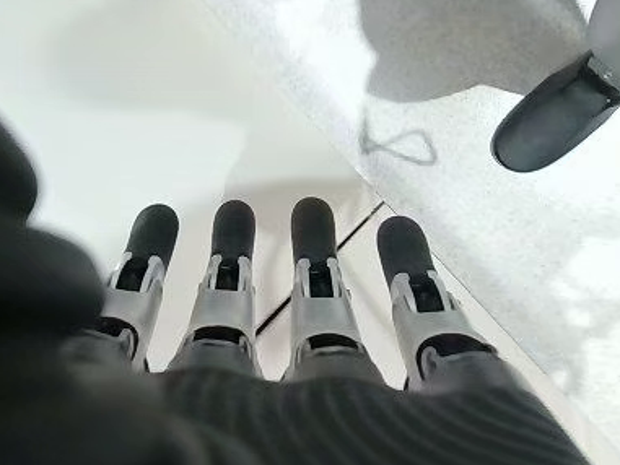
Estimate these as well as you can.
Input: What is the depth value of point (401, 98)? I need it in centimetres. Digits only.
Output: 55.5
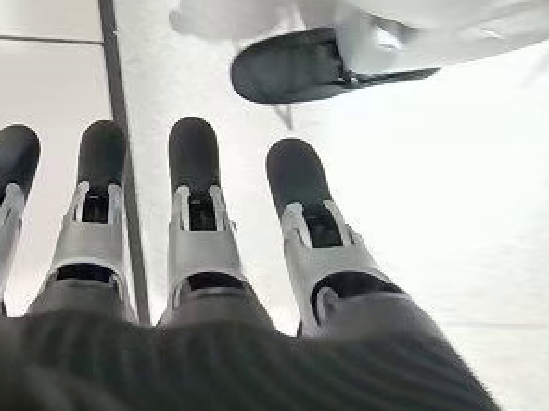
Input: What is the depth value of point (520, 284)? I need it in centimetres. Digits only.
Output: 56.3
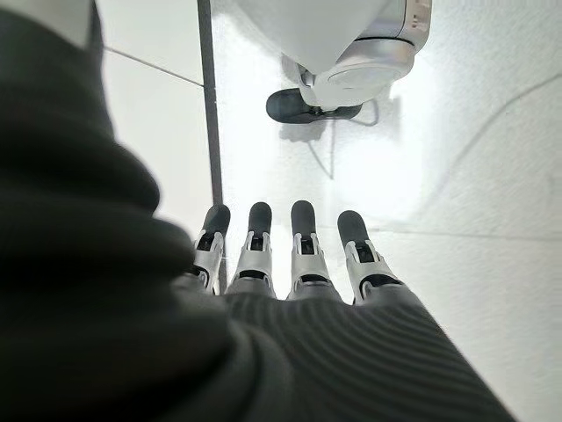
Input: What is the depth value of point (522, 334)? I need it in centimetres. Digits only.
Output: 49.0
